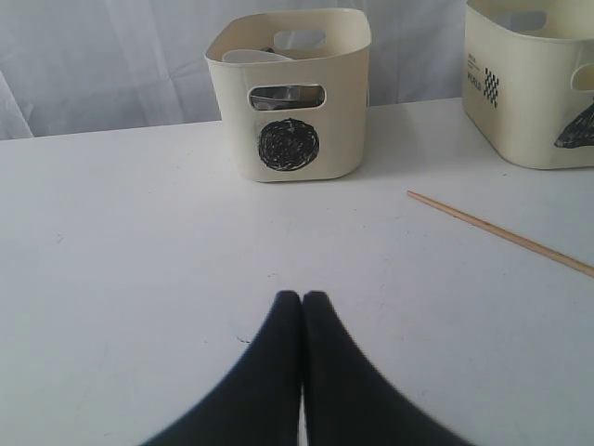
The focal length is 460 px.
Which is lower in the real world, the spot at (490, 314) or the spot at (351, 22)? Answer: the spot at (490, 314)
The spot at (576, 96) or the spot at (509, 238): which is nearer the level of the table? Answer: the spot at (509, 238)
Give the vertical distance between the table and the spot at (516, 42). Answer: 14 cm
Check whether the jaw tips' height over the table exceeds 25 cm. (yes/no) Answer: no
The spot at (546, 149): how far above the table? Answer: 3 cm
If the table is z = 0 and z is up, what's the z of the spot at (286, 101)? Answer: 10 cm
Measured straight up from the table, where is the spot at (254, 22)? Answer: 14 cm
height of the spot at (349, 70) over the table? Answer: 13 cm
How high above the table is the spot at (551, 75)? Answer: 11 cm
